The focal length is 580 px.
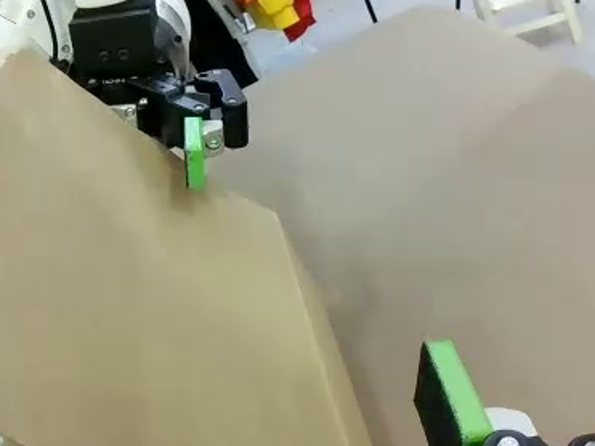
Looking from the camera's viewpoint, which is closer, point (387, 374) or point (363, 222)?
point (387, 374)

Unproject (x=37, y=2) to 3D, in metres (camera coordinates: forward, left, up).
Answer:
(0.357, 0.180, 0.154)

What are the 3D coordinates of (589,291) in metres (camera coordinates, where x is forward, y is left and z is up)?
(0.310, -0.171, -0.041)

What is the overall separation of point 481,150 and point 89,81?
30.8cm

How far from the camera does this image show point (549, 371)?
0.28m

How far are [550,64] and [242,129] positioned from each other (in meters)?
0.36

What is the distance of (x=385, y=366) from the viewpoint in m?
0.34

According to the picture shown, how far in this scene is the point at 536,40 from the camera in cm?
231.4

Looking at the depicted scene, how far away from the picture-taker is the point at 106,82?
333 millimetres

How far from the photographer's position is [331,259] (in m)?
0.44

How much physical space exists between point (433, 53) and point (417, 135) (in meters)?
0.17

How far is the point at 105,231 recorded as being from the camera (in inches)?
7.26

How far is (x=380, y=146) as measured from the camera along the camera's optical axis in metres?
0.53

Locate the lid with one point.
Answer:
[95, 294]

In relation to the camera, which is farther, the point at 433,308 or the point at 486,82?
the point at 486,82

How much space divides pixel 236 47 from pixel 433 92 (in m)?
1.39

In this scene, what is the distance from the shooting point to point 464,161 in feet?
1.50

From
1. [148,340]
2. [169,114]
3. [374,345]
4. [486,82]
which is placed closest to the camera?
[148,340]
